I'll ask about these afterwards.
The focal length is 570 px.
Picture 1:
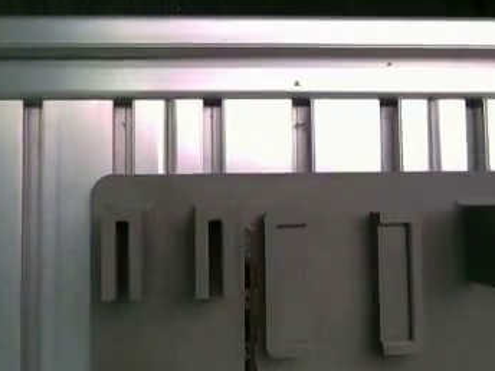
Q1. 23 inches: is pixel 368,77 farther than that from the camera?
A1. Nope

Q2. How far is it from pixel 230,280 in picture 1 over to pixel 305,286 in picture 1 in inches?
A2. 1.2 inches

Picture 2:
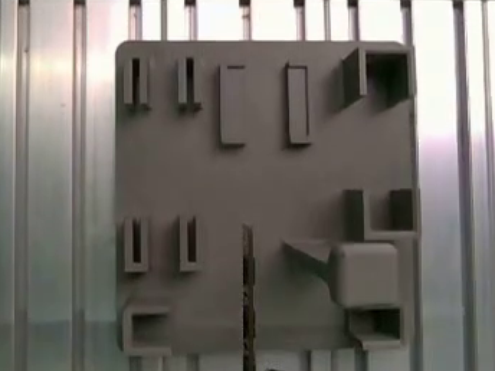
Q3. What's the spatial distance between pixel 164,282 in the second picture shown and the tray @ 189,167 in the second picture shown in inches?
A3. 3.2 inches

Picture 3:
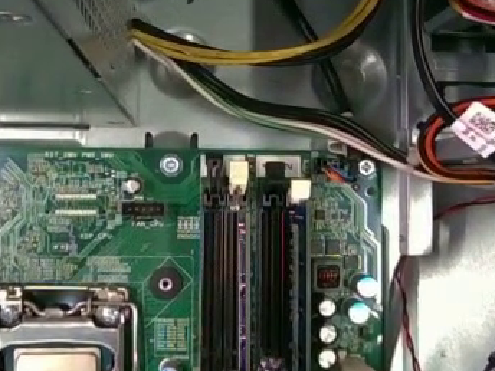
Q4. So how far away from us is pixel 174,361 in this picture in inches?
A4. 8.2 inches

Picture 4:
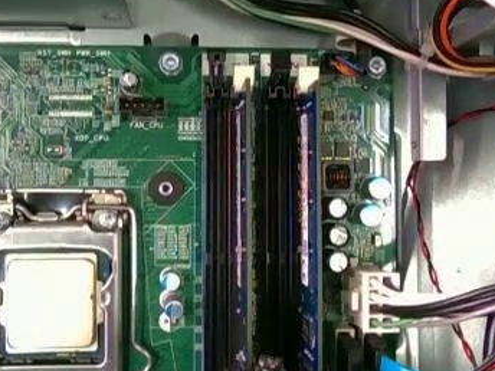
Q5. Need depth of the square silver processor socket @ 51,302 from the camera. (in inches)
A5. 7.3 inches

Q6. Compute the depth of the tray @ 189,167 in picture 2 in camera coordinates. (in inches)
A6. 15.5 inches

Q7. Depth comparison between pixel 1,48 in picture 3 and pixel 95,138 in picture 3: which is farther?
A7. Pixel 95,138 in picture 3

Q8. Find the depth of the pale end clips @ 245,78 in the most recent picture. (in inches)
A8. 6.9 inches

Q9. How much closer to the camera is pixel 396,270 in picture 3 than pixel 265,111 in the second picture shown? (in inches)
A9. 6.8 inches

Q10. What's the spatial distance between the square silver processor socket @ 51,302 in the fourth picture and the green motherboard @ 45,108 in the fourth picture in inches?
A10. 2.6 inches

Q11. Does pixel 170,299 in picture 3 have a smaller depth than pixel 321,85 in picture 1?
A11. Yep

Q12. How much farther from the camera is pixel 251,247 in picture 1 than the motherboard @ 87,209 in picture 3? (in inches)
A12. 1.2 inches

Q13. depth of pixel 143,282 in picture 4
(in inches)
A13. 7.7 inches

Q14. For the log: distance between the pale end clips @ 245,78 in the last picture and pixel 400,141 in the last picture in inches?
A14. 2.8 inches

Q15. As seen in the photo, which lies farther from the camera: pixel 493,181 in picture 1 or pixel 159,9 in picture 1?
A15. Pixel 159,9 in picture 1

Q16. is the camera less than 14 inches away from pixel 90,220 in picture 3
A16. Yep

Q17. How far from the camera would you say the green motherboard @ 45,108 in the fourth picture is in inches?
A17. 7.6 inches

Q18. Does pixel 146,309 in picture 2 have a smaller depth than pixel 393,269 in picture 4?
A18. Nope

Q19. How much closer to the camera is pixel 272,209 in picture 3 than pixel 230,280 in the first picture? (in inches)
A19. 1.4 inches

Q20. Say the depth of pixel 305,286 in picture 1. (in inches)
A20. 9.3 inches

